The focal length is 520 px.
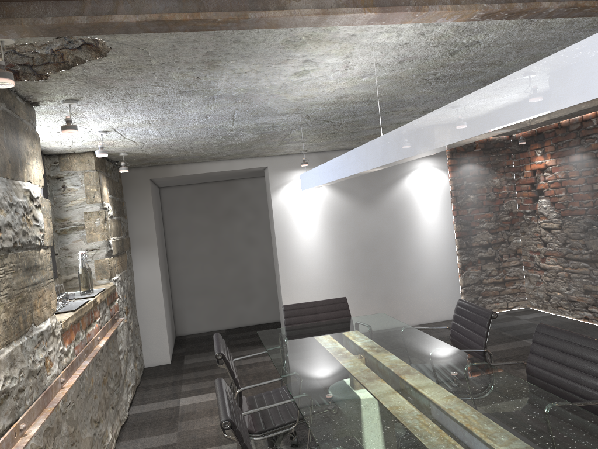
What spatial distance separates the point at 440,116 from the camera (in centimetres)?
151

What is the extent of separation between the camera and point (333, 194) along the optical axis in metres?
5.97

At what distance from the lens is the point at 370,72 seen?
8.64 feet

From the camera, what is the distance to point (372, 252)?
6.07m

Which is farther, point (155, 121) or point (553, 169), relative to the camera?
point (553, 169)

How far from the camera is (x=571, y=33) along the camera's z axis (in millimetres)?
2329

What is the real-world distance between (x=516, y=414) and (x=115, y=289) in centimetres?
328

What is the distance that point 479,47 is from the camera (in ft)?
7.86

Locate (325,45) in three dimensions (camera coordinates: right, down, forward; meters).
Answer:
(0.11, -0.73, 2.12)

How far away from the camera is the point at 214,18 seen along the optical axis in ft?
4.89

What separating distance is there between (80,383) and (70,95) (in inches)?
60.4

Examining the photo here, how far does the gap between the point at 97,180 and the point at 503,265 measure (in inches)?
156

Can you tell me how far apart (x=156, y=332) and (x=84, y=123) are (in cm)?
307

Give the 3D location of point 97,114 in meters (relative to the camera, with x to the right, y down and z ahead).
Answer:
(-1.14, -0.62, 2.92)

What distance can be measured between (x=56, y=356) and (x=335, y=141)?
136 inches

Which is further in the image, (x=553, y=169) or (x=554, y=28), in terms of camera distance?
(x=553, y=169)

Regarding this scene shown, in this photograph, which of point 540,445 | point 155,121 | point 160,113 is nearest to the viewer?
point 540,445

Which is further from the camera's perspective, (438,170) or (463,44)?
(438,170)

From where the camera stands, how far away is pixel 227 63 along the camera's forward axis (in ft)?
7.28

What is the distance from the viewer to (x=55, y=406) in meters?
2.16

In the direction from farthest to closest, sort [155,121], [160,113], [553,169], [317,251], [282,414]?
1. [317,251]
2. [553,169]
3. [155,121]
4. [160,113]
5. [282,414]

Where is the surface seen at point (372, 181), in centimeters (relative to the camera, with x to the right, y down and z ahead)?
(86, -50, 606)

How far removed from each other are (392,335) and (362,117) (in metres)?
1.72
